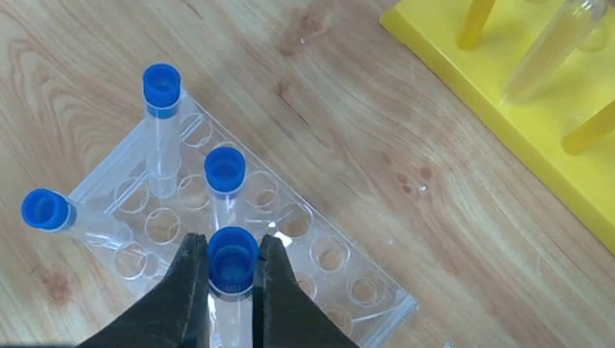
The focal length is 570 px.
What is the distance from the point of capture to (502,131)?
25.8 cm

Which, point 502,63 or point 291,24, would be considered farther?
point 291,24

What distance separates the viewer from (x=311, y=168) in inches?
10.37

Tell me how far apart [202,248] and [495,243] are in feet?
0.527

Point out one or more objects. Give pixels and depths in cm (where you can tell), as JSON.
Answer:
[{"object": "blue-capped tube", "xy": [232, 249], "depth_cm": 13.0}, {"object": "clear rack", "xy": [337, 288]}]

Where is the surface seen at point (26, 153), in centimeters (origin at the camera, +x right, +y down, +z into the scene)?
(-14.0, -1.0, 27.1)

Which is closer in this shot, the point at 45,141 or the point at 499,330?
the point at 499,330

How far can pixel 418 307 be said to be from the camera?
0.245m

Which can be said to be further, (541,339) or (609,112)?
(541,339)

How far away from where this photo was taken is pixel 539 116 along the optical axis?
0.250 meters

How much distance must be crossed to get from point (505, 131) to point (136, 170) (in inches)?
6.56

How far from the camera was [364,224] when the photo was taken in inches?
10.07

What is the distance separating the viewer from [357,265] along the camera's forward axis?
250mm

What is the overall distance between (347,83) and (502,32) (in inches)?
2.85

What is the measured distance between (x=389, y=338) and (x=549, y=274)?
7.3 cm

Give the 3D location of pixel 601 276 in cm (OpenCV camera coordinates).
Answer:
(12.3, 4.3, 24.7)

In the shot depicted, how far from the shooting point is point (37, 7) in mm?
292

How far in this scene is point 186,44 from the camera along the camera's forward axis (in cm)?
28.2
